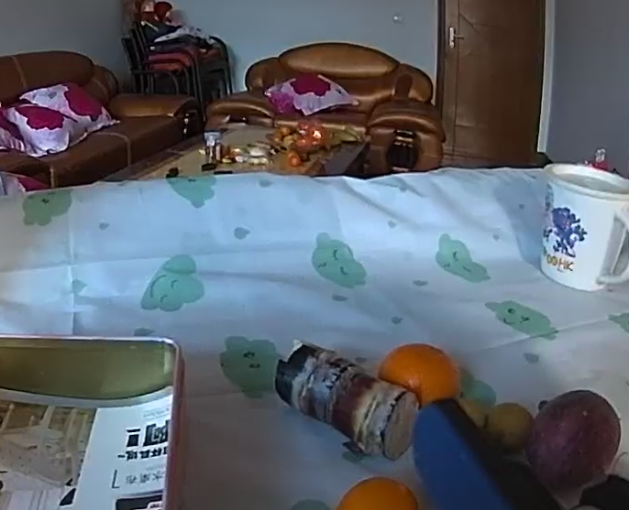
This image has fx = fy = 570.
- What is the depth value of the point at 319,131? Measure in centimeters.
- The point at 319,131 appears at a camera distance of 228.5 cm.
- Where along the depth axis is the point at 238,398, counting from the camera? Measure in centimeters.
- Relative to the camera, the point at 238,398 sits at a depth of 31.7 cm.
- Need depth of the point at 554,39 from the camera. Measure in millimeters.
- From the lens, the point at 554,39 is about 3937 mm away.
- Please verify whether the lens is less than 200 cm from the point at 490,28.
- Nope
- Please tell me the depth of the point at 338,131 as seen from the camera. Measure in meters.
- Seen from the camera, the point at 338,131 lies at a depth of 2.703 m.
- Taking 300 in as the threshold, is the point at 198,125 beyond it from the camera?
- Nope
